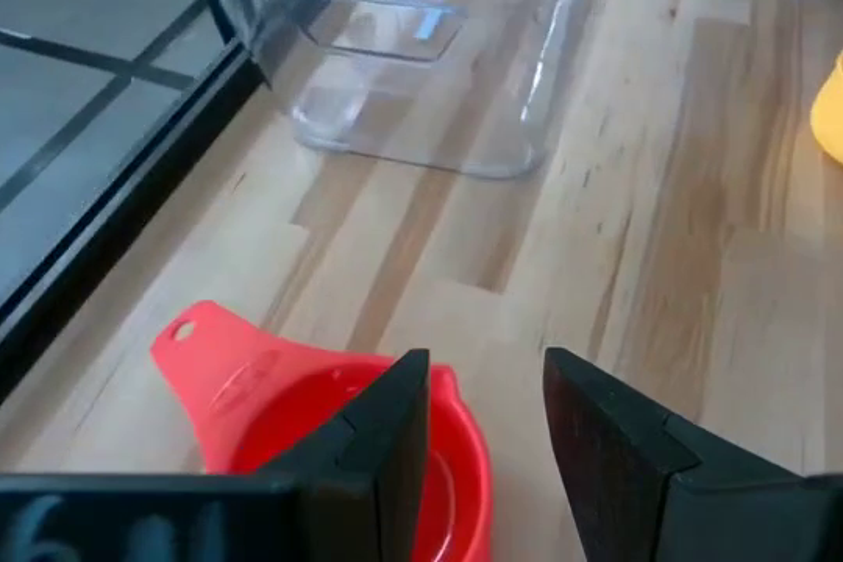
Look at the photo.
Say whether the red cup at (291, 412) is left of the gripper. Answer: Yes
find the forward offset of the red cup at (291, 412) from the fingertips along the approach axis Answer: 0.041 m
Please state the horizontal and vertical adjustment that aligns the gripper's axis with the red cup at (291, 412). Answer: 0.060 m to the left, 0.038 m down
